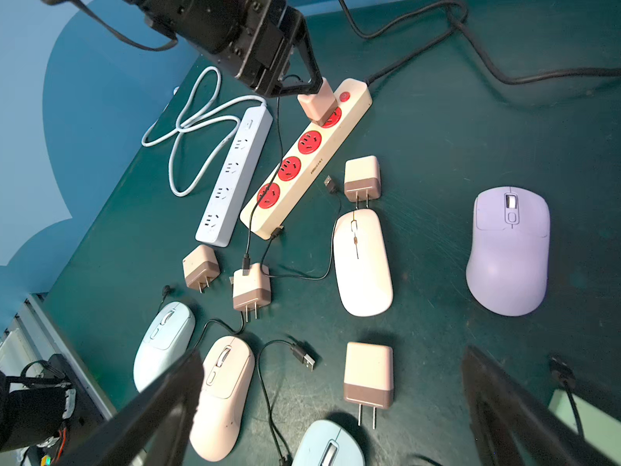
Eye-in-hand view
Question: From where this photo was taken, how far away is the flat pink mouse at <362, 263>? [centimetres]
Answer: Close to 27.7cm.

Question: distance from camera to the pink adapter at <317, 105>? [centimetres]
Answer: Approximately 33.9cm.

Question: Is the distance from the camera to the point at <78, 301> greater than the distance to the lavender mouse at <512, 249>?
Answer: Yes.

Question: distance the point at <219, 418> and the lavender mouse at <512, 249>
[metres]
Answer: It comes to 0.317m.

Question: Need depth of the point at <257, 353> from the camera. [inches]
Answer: That's 12.5in.

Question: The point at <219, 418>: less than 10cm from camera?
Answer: No.

